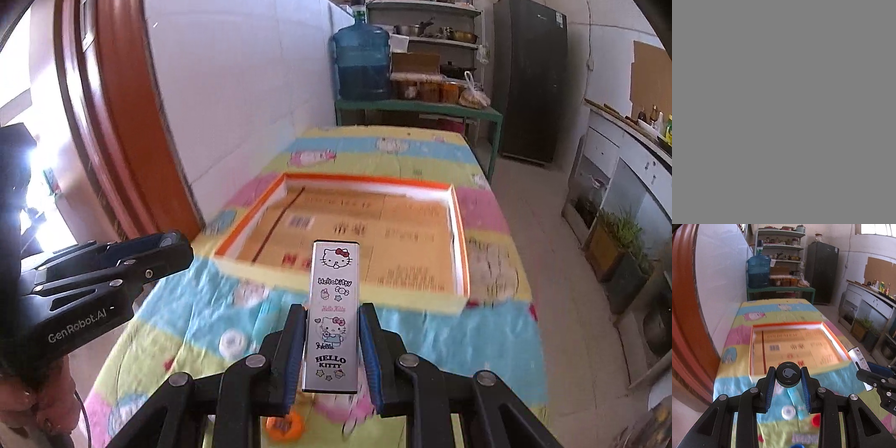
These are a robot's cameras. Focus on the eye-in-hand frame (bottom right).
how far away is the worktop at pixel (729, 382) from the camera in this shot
About 23.2 centimetres.
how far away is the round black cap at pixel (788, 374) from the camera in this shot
About 11.3 centimetres.
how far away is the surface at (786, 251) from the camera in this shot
About 187.6 centimetres.
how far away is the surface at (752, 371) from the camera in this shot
About 25.5 centimetres.
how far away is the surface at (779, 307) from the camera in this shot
About 64.0 centimetres.
